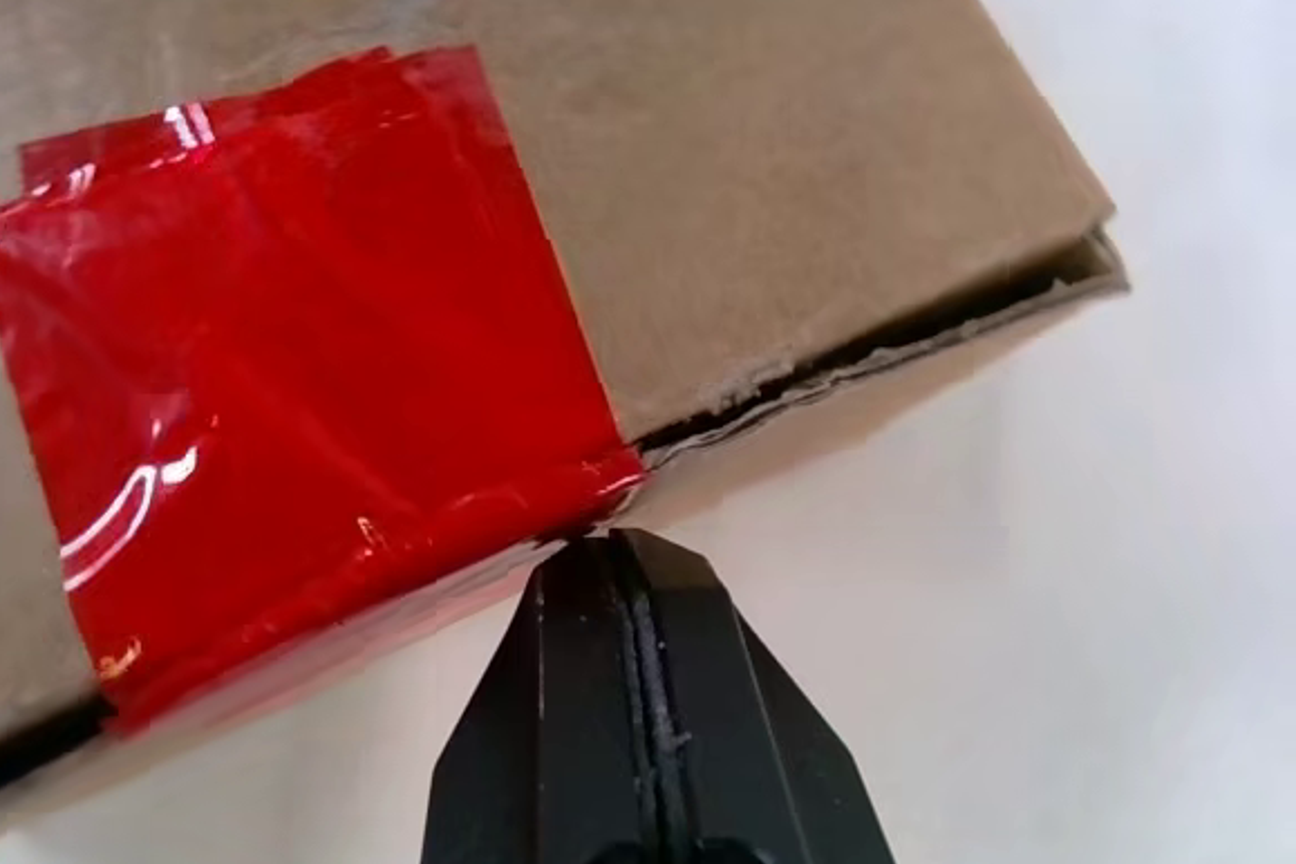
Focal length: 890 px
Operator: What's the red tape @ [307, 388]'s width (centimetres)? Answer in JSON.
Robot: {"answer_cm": 4.7}
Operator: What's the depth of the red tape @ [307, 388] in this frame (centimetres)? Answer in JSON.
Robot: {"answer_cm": 7.1}
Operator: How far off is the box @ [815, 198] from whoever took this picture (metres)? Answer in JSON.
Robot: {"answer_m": 0.085}
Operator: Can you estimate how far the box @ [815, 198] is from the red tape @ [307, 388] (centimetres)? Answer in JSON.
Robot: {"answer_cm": 5.1}
